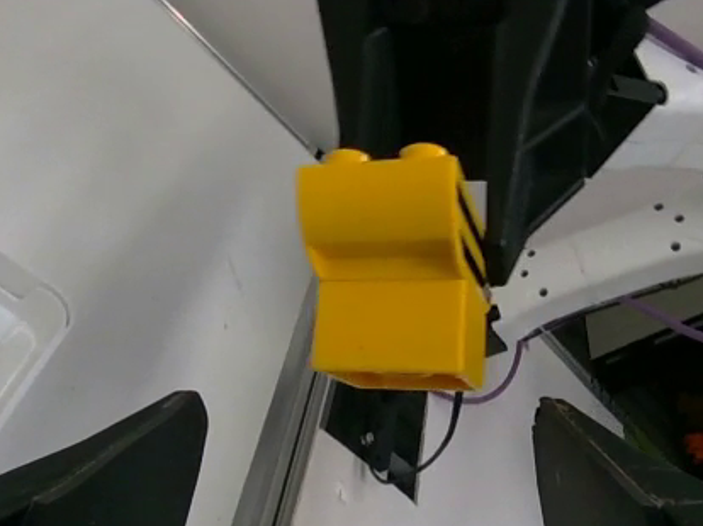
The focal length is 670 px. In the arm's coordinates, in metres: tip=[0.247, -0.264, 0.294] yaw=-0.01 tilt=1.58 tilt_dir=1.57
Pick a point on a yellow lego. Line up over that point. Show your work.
Yellow lego: pixel (393, 228)
Spot straight below the gripper: (360, 411)
Offset right in the image ≈ -0.024 m, after correcting for the viewing angle (in raw pixels, the point is right of the landing spot)
Offset up in the image ≈ 0.014 m
Image right, in the arm's axes = (cos(yaw), sin(yaw)) = (cos(-0.01), sin(-0.01)) = (1.000, -0.010)
Image up, in the arm's axes = (-sin(yaw), cos(yaw)) = (0.010, 1.000)
Move = offset right × image right + offset up × image up = -0.024 × (1.000, -0.010) + 0.014 × (0.010, 1.000) = (-0.024, 0.014) m
New position = tip + move = (0.247, -0.264) + (-0.024, 0.014) = (0.223, -0.250) m
Length of the move = √((-0.024)² + 0.014²) = 0.028 m
Lined up before the move (within 0.02 m)? 0.028 ≥ 0.02, so no
